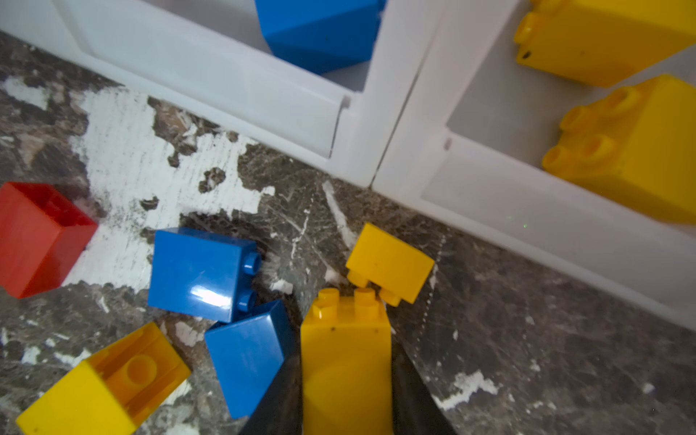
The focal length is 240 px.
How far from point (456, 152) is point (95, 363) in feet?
0.479

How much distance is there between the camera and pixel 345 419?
0.085 meters

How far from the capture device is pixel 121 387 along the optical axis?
0.316 feet

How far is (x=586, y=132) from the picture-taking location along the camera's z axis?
9.1 cm

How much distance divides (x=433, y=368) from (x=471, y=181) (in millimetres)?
91

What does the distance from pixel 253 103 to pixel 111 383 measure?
11.3cm

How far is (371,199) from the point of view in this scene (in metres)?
0.115

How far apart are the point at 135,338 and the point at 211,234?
0.180 ft

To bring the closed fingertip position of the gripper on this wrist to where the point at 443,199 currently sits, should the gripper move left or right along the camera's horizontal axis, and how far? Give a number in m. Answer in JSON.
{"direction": "right", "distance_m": 0.031}

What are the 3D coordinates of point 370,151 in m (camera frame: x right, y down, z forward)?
(0.007, -0.018, 0.072)

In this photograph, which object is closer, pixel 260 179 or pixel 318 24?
pixel 318 24

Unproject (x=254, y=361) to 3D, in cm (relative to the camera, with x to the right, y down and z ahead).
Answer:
(-3.9, 5.8, 10.5)

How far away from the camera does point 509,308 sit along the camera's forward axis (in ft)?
0.375

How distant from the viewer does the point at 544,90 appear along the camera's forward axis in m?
0.105

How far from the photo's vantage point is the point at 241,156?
11.6 cm

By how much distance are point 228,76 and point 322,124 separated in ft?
0.102

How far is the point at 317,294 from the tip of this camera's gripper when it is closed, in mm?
31

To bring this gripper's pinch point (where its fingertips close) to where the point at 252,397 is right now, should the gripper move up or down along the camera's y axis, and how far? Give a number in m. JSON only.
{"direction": "down", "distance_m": 0.022}

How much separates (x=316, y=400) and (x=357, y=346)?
0.023 m

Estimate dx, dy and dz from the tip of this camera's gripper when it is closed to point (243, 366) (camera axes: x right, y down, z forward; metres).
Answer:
(-0.043, 0.009, 0.011)

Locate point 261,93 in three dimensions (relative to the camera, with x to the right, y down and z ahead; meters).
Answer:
(-0.025, -0.035, 0.074)

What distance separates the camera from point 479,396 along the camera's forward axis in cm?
11.7

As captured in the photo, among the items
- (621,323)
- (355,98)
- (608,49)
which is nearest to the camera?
(355,98)

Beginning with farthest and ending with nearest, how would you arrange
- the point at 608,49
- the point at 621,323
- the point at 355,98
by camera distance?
the point at 621,323 → the point at 608,49 → the point at 355,98

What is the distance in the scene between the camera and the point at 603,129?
8.5 centimetres

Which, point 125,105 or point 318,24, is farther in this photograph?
point 125,105

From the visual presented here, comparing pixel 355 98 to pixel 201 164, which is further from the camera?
pixel 201 164
